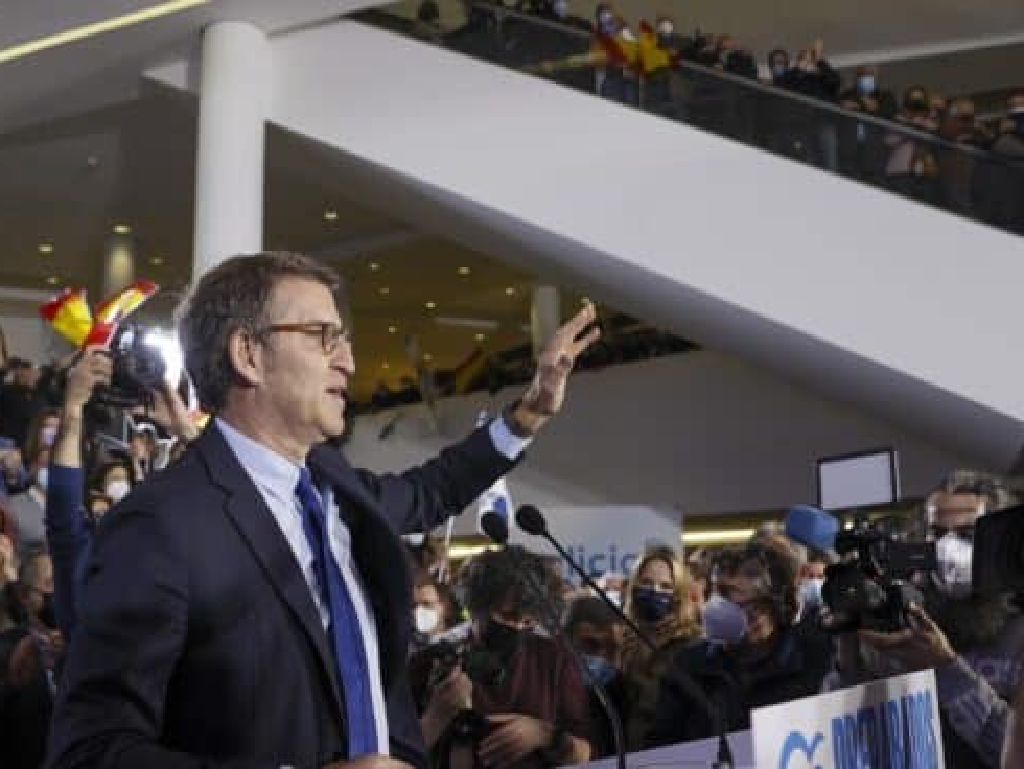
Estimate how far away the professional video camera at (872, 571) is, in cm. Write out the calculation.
Edges: (825, 569), (934, 569)
Real span ≈ 17.6 cm
Span in pixels = 934 - 825 = 109 px
Focal length ≈ 1250 px
Distance = focal length × real span / span in pixels = 1250 × 17.6 / 109 = 201.8 cm
